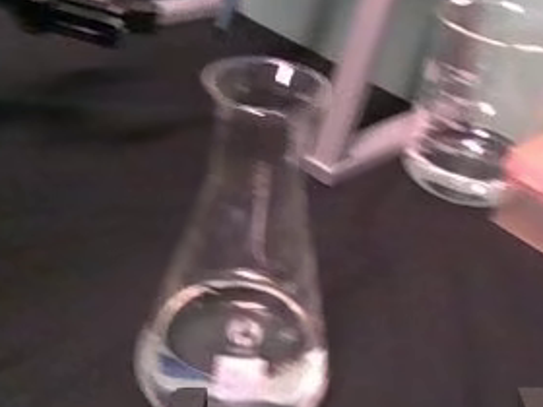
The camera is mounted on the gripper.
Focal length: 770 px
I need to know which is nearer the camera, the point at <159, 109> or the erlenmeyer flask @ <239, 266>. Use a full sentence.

The point at <159, 109> and the erlenmeyer flask @ <239, 266> differ in depth, and the closer of them is the erlenmeyer flask @ <239, 266>.

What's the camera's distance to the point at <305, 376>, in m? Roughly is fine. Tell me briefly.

The point at <305, 376> is at a depth of 0.32 meters.

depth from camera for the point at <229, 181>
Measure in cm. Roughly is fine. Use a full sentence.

From where the picture was taken, the point at <229, 181> is about 28 centimeters away.

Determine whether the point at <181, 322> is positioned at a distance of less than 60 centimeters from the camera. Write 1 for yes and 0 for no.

1

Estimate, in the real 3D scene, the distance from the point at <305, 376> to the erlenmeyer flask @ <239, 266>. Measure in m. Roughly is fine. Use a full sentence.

distance from the point at <305, 376> to the erlenmeyer flask @ <239, 266> is roughly 0.06 meters

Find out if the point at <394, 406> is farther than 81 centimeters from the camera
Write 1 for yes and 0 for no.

0

